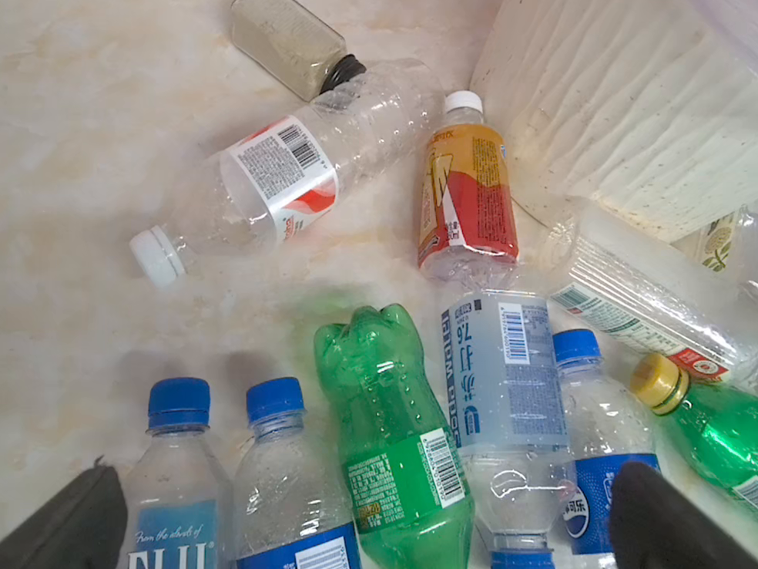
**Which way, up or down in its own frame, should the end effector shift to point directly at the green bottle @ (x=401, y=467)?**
Down

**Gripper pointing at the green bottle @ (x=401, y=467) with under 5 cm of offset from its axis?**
No

